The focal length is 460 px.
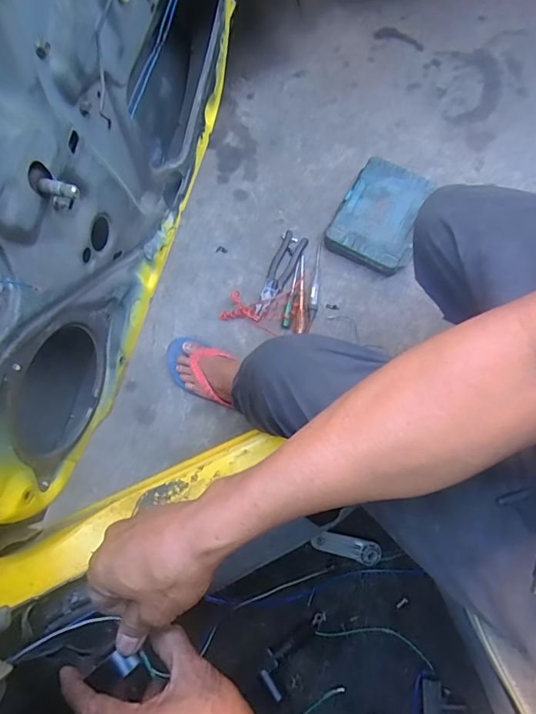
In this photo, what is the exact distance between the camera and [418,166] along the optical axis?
103.4cm

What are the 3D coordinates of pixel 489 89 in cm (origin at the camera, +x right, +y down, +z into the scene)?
(54.5, -65.7, 111.1)

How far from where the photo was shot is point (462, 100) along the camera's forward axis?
110.8cm

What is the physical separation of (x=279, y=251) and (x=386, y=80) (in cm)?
55.1

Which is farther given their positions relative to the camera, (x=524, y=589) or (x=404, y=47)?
(x=404, y=47)

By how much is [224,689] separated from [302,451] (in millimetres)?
207

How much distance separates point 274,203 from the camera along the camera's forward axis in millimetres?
1066

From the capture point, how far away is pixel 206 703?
32.9 centimetres

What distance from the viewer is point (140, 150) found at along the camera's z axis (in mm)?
587

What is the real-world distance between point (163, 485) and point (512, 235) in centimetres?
52.1

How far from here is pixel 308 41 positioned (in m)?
1.160

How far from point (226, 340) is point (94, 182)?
0.518 m

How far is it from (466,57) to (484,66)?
5.1 centimetres

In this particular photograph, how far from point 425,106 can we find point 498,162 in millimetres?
225

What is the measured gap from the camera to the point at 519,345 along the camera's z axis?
23.8 centimetres

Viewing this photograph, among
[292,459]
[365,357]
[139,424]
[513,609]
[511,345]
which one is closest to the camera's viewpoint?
[511,345]

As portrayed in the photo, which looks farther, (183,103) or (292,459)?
(183,103)

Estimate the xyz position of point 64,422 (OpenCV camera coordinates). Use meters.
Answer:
(-0.279, 0.091, 0.637)

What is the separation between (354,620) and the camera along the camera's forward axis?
2.043 ft

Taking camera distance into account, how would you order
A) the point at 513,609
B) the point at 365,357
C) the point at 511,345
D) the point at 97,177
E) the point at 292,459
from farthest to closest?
the point at 97,177 → the point at 365,357 → the point at 513,609 → the point at 292,459 → the point at 511,345

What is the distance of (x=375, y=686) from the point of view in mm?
589

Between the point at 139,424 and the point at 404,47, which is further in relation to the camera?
the point at 404,47

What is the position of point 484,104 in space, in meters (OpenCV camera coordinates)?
(0.532, -0.617, 1.106)
